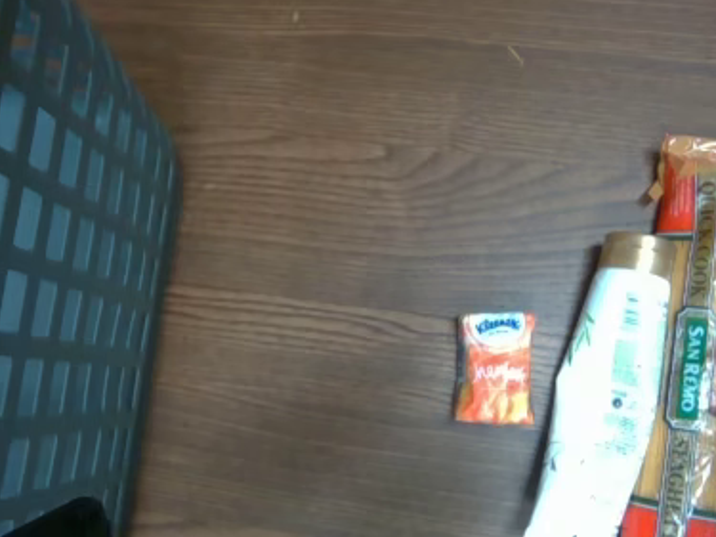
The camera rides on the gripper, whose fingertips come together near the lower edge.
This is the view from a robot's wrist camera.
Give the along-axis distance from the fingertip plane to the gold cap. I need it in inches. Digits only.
12.2
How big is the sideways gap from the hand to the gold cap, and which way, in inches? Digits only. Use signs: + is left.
-5.3
